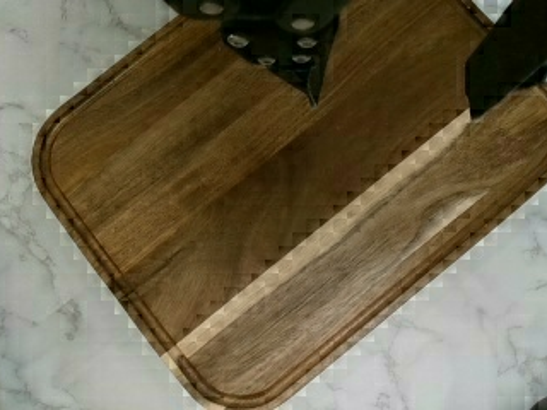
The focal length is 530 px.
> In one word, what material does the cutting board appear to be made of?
Wood
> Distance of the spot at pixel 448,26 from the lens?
The spot at pixel 448,26 sits about 446 mm away.
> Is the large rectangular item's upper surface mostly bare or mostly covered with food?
Mostly bare
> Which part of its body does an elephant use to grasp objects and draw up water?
Its trunk
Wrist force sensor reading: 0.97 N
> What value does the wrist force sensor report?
0.97 N
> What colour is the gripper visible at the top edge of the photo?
The gripper is black.
